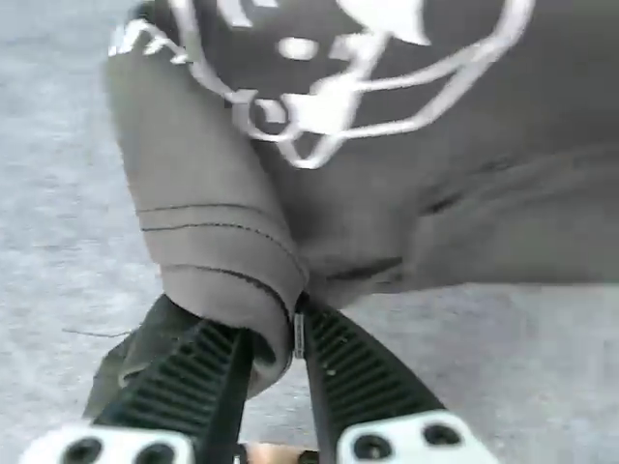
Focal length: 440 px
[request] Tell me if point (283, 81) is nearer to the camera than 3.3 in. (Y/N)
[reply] N
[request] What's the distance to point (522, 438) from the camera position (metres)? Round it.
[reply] 0.27 m
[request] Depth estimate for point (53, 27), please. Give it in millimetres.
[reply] 183 mm
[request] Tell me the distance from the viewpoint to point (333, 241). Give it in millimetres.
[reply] 210 mm
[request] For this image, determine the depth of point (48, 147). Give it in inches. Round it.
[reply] 8 in
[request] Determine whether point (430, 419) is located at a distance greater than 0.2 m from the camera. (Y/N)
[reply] N
